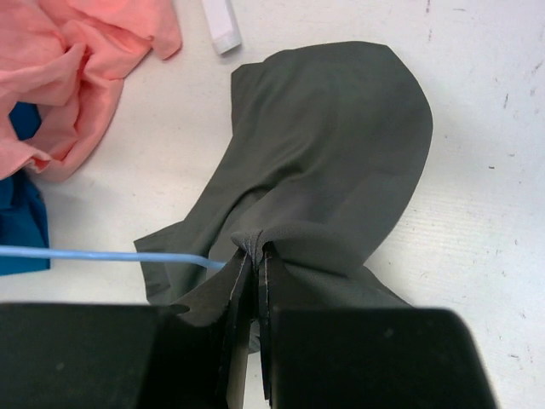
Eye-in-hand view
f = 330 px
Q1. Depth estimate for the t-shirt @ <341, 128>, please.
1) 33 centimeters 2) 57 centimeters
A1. 1) 33 centimeters

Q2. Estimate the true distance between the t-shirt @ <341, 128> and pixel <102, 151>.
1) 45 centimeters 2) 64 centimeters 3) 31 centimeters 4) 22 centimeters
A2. 3) 31 centimeters

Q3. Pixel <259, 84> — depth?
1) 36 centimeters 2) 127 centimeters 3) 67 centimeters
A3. 1) 36 centimeters

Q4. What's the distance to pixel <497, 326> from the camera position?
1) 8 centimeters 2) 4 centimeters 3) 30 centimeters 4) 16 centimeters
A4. 3) 30 centimeters

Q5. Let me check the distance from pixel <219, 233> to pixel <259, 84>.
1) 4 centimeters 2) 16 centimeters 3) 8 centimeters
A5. 2) 16 centimeters

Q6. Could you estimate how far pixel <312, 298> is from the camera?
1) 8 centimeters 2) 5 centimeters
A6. 1) 8 centimeters

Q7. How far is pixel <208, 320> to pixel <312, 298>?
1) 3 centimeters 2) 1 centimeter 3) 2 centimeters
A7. 1) 3 centimeters

